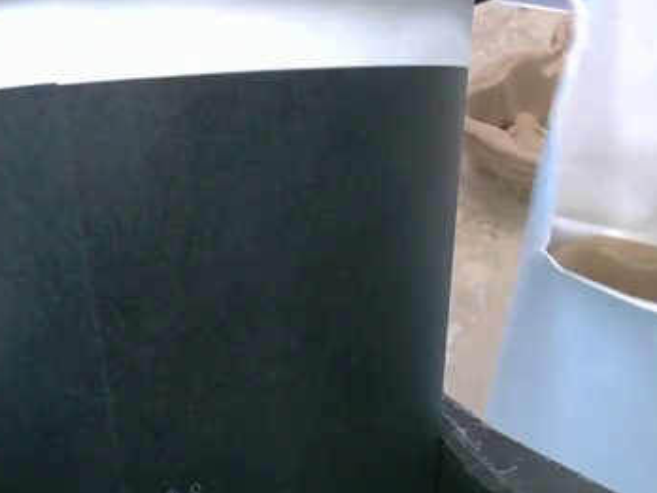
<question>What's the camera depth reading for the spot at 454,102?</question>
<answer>Roughly 8.7 cm</answer>
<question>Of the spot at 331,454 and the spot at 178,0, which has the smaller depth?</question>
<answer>The spot at 178,0</answer>
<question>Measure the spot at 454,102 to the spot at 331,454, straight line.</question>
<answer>Roughly 4.3 cm</answer>
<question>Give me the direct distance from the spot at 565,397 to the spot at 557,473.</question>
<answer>Roughly 12.3 cm</answer>
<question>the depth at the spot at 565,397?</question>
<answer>Roughly 21.3 cm</answer>
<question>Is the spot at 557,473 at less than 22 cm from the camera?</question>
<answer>Yes</answer>
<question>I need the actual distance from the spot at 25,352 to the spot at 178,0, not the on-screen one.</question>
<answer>Roughly 4.0 cm</answer>
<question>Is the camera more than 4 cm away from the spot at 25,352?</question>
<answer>Yes</answer>
